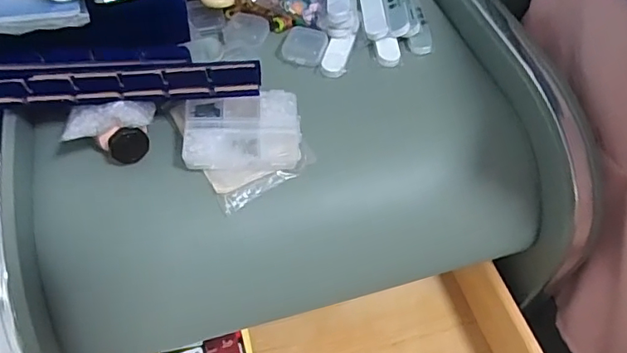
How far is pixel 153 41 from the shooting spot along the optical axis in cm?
40.5

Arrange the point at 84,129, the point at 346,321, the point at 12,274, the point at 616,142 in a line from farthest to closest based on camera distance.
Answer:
the point at 346,321
the point at 616,142
the point at 84,129
the point at 12,274

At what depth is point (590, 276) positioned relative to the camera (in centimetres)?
45.0

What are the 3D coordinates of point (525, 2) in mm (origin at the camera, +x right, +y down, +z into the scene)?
(196, -161, 475)

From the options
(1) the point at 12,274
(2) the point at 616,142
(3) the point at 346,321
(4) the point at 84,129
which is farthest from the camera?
(3) the point at 346,321

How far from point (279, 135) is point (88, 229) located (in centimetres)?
15.4

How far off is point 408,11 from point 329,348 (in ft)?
1.041

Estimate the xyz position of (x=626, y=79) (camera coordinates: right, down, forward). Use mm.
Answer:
(235, -73, 385)

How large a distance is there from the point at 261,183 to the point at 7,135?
0.581ft

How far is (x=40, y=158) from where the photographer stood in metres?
0.370

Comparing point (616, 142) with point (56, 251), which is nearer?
point (56, 251)

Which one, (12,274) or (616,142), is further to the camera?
(616,142)

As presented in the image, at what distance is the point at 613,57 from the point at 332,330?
33.5 centimetres

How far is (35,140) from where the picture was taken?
37.9cm

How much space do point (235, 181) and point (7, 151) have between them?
0.154 meters

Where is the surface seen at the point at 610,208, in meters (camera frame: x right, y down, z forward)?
(0.247, 0.027, 0.426)

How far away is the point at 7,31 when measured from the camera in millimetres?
324

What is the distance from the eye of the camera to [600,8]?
1.301ft

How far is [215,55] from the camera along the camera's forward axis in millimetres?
396

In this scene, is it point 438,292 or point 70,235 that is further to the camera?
point 438,292

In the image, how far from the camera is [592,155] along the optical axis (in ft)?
1.296

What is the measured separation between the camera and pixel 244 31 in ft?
1.485

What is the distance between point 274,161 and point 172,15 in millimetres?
153
